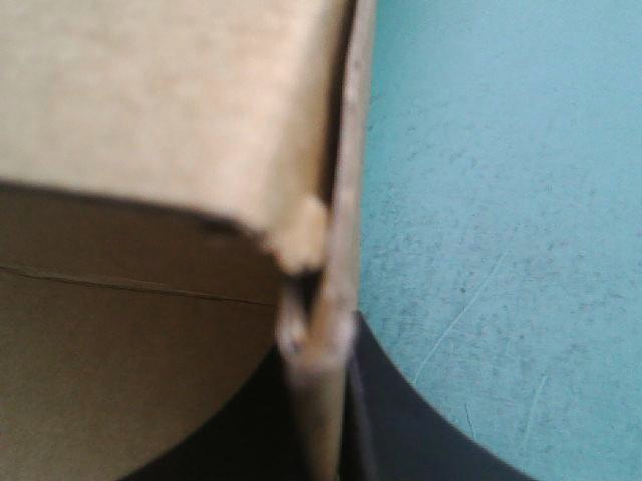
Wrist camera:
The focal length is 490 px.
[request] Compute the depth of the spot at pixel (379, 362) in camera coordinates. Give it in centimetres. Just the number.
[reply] 9.4
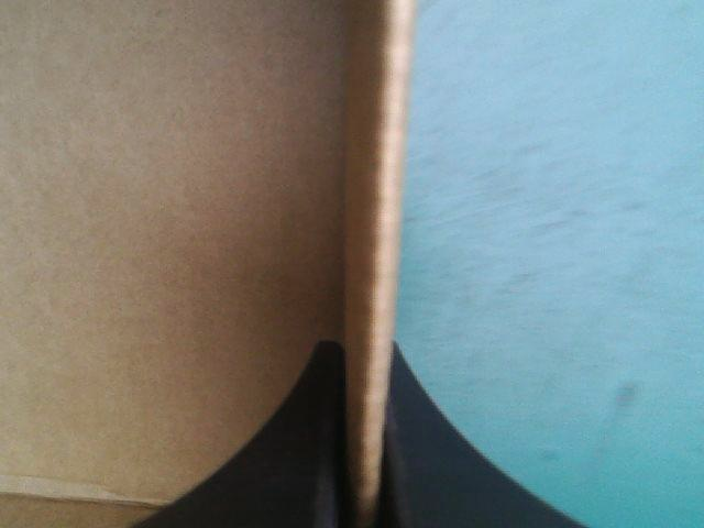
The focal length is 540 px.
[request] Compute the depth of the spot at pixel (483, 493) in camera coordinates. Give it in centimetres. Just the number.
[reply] 6.7
